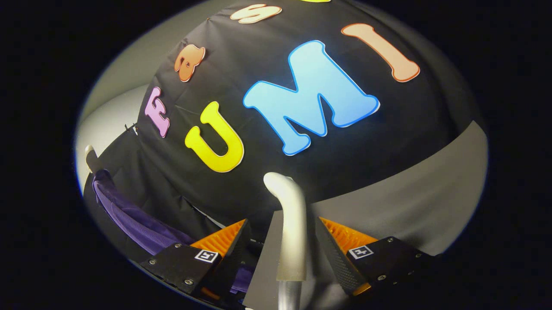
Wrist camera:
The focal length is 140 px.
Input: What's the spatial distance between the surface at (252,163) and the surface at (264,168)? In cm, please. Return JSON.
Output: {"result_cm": 5.8}
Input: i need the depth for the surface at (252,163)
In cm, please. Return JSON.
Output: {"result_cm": 57.8}
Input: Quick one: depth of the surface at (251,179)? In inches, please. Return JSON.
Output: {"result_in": 24.1}
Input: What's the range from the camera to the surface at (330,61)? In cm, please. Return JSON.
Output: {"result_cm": 29.7}
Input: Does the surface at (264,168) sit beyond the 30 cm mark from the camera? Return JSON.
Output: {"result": true}
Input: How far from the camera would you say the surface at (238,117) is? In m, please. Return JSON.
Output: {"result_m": 0.505}
